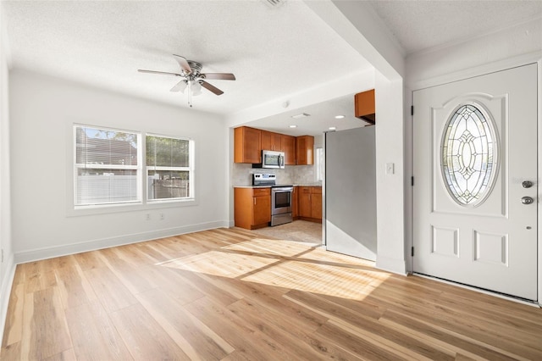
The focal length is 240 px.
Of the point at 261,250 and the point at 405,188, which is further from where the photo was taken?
the point at 261,250

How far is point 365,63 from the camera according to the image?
2.86m

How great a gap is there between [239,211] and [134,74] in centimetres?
321

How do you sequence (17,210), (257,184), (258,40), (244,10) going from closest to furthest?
(244,10)
(258,40)
(17,210)
(257,184)

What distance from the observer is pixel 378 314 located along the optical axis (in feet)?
6.36

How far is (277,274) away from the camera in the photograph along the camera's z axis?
275 centimetres

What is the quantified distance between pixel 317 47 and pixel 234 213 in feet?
12.7

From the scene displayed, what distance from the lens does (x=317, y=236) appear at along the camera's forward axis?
4.59 metres

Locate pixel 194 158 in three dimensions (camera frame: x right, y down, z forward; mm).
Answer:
(-1562, -457, 4961)

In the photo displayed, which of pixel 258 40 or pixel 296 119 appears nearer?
pixel 258 40

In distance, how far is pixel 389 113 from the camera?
9.15ft

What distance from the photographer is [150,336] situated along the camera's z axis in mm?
1690

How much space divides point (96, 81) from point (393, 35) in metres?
3.81

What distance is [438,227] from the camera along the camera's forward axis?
2586mm

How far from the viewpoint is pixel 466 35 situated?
7.56ft

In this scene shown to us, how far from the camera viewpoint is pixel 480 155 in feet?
7.65

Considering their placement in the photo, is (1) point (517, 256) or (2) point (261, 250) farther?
(2) point (261, 250)

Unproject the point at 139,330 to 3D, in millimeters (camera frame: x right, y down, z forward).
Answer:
(-946, 1080, 1749)

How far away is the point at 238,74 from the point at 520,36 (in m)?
2.83

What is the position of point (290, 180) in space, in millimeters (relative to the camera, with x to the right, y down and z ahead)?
(595, -13, 7277)

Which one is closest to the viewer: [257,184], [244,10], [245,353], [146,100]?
[245,353]

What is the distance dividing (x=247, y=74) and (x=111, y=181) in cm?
281

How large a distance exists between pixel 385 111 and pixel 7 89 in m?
4.41
